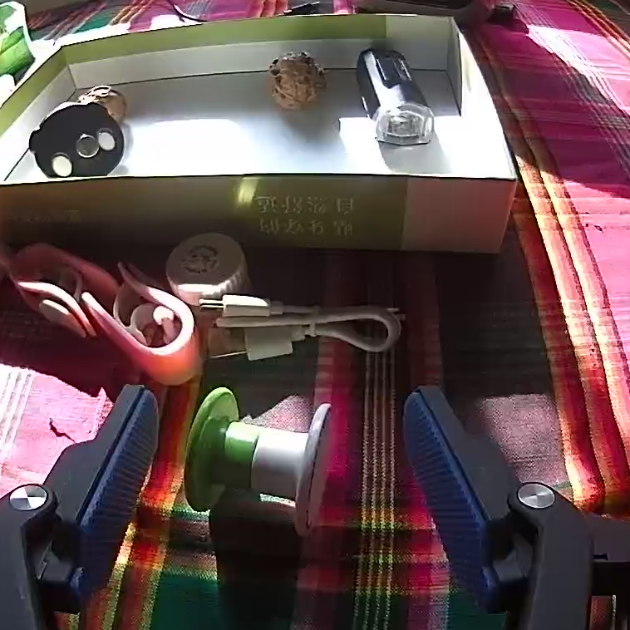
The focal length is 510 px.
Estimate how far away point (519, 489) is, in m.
0.074
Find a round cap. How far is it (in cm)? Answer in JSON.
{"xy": [205, 266], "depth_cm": 16.7}
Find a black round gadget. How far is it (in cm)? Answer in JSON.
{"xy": [77, 146], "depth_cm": 21.7}
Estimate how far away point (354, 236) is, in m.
0.178
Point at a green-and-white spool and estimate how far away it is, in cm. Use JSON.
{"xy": [259, 461], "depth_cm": 11.4}
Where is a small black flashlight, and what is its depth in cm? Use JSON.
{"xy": [392, 95], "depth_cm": 21.6}
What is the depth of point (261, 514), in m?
0.127
